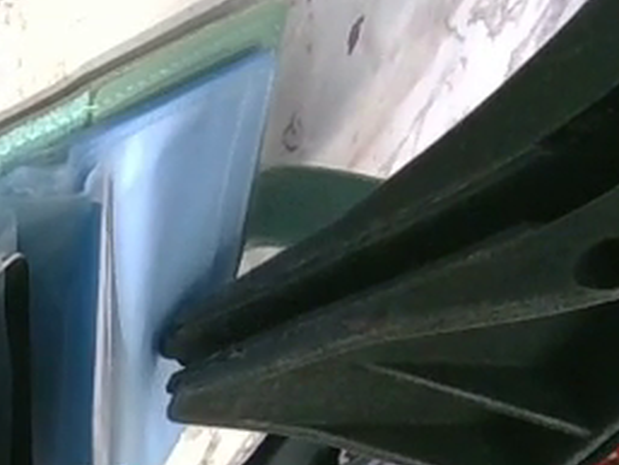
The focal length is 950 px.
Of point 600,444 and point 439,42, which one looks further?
point 439,42

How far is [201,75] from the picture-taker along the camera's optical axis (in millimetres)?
169

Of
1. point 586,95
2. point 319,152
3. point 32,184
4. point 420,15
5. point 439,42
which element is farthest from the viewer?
point 439,42

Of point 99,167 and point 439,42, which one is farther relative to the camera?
point 439,42

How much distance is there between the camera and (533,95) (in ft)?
0.579

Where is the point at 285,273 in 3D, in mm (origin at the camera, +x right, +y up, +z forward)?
(-5, -8, 181)

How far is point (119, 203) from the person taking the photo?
0.147 m

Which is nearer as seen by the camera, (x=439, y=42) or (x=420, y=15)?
(x=420, y=15)

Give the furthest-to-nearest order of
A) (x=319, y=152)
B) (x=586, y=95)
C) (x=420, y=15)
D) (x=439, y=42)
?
(x=439, y=42)
(x=420, y=15)
(x=319, y=152)
(x=586, y=95)

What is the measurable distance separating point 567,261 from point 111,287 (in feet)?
0.236

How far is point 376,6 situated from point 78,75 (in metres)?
0.134

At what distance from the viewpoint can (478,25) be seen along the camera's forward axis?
379 mm

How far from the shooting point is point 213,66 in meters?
0.173

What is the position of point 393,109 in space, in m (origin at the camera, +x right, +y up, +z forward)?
(0.025, 0.037, 0.311)

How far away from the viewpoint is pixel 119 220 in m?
0.148

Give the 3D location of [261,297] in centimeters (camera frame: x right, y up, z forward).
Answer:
(-0.9, -1.2, 18.2)

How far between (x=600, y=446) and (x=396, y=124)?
0.154m

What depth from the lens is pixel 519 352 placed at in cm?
18.3

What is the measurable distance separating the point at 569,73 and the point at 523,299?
0.041 meters

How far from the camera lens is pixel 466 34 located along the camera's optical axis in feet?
1.195

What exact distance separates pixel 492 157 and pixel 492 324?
0.029 m

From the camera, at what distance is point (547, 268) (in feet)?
0.521
